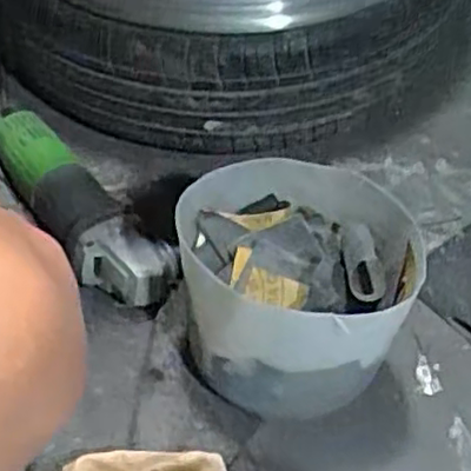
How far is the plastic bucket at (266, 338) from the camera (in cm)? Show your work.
Endpoints: (300, 160), (300, 418)
Physical span ≈ 20.0 cm
Span in the image = 418 − 160 = 258 px
Focal length ≈ 800 px
Depth = focal length × physical span ÷ span in the image = 800 × 20.0 ÷ 258 = 62.0 cm
